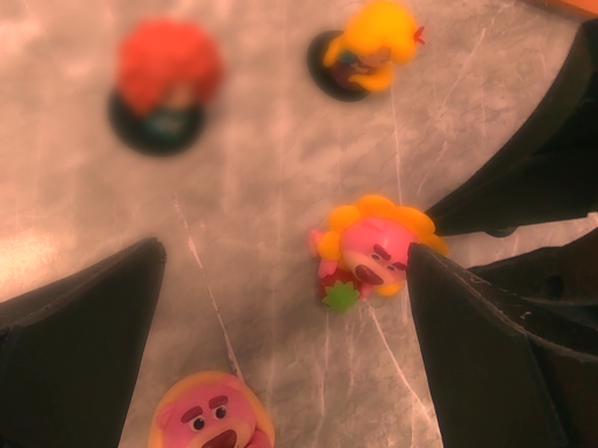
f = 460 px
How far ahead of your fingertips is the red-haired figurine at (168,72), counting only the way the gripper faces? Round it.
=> Roughly 7 centimeters.
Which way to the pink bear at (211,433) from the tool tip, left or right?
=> Left.
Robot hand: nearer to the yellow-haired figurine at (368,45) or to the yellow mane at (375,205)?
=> The yellow mane.
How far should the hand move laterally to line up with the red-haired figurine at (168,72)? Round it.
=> Left 5 centimeters.
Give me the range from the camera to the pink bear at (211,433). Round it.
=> Roughly 17 centimeters.
